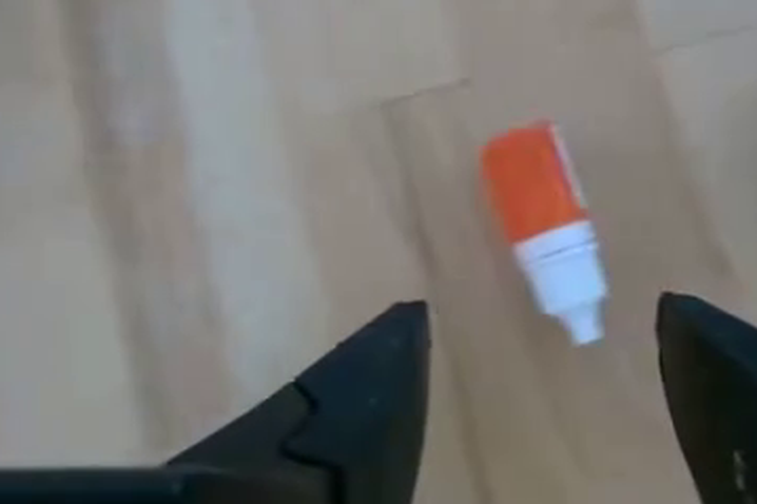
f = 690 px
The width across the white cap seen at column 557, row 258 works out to 16mm.
